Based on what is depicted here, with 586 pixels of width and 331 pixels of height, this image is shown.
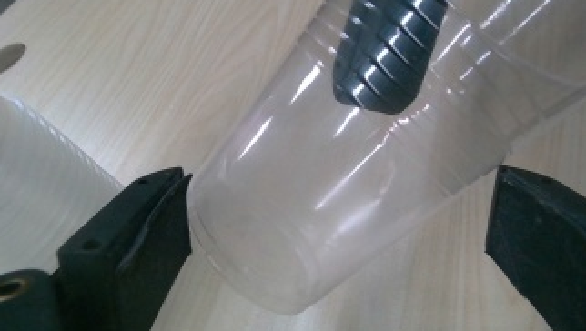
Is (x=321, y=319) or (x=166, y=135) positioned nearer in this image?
(x=321, y=319)

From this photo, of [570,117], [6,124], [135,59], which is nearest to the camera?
[6,124]

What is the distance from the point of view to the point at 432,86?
0.118 metres

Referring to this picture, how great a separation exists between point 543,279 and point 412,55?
0.207ft

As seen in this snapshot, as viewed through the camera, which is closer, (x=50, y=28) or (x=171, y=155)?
(x=171, y=155)

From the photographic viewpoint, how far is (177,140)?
248 mm

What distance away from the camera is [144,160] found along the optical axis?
0.246 meters

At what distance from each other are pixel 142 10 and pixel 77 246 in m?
0.348

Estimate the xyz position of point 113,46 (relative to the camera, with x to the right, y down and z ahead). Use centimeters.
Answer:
(-15.3, -10.2, 33.8)

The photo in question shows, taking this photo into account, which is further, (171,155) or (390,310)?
(171,155)

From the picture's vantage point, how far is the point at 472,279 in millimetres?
155

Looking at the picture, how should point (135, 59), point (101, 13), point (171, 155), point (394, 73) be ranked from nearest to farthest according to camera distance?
point (394, 73) → point (171, 155) → point (135, 59) → point (101, 13)

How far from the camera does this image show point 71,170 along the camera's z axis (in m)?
0.156

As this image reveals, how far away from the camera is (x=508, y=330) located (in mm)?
142

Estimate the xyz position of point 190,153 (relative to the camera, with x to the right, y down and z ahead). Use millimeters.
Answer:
(-62, -7, 238)

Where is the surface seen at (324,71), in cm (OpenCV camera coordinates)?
(1.0, -2.9, 12.0)

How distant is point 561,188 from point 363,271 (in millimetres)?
98

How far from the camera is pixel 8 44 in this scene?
0.400m

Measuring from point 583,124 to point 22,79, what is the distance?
414mm

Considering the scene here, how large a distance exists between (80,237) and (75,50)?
1.134ft

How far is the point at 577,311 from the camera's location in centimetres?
7.1

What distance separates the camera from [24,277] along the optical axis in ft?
0.213

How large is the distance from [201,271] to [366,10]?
0.140 m
